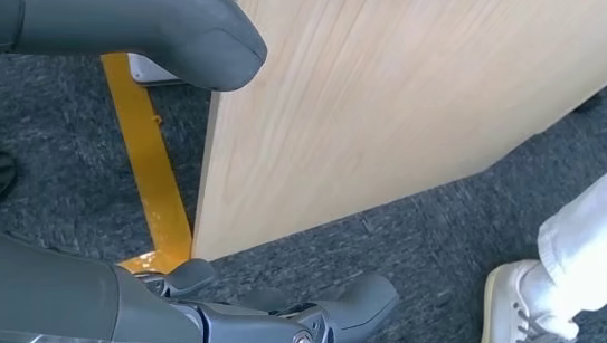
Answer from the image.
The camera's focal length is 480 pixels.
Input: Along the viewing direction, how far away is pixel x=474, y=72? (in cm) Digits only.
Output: 46.7
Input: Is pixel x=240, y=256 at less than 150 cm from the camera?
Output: Yes
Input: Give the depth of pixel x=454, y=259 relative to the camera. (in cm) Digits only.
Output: 88.8
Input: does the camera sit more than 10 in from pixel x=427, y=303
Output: Yes
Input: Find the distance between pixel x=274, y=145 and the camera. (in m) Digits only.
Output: 0.429
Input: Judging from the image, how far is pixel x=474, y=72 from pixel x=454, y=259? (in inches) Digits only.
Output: 19.8
